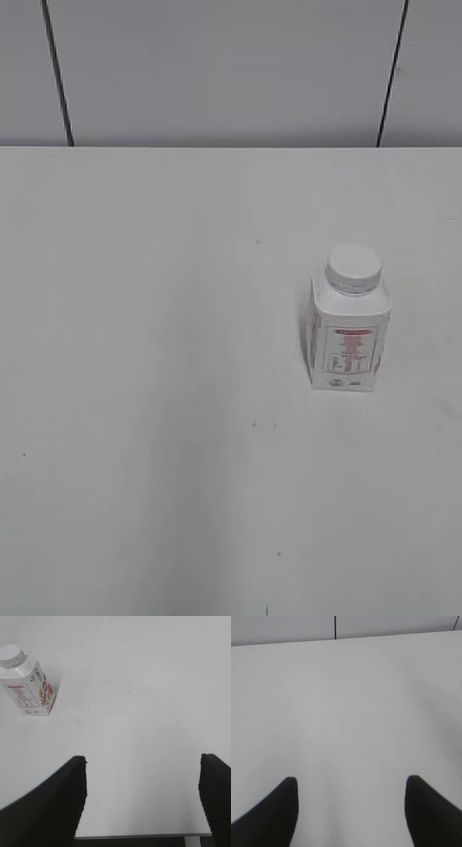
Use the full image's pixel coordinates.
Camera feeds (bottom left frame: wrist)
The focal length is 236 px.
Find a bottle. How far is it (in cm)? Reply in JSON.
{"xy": [28, 688], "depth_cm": 39.0}
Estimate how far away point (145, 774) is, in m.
0.373
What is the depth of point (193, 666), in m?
0.525
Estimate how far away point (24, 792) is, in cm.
35.8
